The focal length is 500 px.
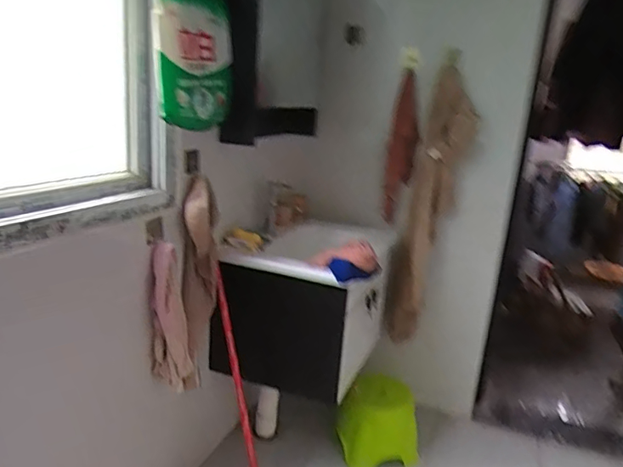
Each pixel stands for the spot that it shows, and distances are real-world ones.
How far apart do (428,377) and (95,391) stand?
1.258 m

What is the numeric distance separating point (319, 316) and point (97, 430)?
726mm

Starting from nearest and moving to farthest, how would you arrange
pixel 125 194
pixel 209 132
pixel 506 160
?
pixel 125 194
pixel 209 132
pixel 506 160

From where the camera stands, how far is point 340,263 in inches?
56.99

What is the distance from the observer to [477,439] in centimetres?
192.1

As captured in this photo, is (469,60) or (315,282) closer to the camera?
(315,282)

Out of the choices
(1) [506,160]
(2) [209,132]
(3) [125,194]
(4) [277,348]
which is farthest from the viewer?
(1) [506,160]

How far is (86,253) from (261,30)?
81.7 cm

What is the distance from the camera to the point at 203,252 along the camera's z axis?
55.76 inches

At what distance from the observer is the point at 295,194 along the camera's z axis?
1.934 meters

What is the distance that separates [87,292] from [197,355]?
50.0cm

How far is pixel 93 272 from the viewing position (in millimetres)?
1114

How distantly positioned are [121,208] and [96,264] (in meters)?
0.150

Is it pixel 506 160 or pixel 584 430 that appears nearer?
pixel 506 160

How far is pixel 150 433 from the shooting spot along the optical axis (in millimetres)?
1463

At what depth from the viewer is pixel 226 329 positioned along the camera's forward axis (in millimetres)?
1578

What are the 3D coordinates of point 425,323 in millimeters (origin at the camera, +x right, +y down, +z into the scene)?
(453, 357, 1977)

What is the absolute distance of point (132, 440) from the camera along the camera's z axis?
1.462 metres

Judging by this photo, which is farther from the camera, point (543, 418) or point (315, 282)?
point (543, 418)

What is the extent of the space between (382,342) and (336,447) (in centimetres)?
47.4

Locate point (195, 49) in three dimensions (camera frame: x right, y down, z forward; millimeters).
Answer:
(-274, -432, 1168)

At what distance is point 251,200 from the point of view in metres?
1.741

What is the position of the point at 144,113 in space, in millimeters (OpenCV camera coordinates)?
(-465, -334, 1380)
